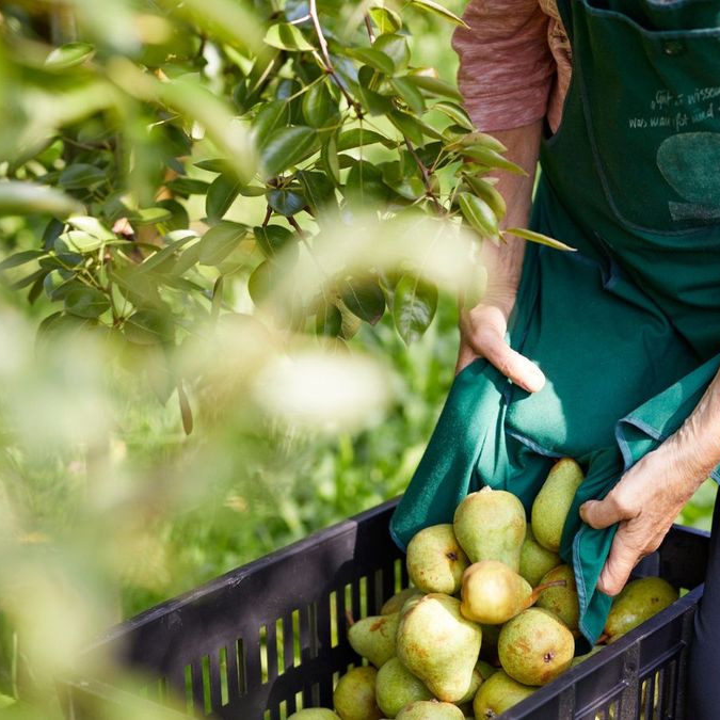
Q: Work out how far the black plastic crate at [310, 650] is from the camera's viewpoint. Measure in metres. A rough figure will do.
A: From the lens, the black plastic crate at [310, 650] is about 1.9 metres away.
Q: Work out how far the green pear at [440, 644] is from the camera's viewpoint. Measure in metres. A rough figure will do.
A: From the lens, the green pear at [440, 644] is about 1.8 metres away.
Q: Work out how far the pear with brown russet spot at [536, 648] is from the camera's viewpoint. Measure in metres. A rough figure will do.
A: From the lens, the pear with brown russet spot at [536, 648] is about 1.8 metres away.
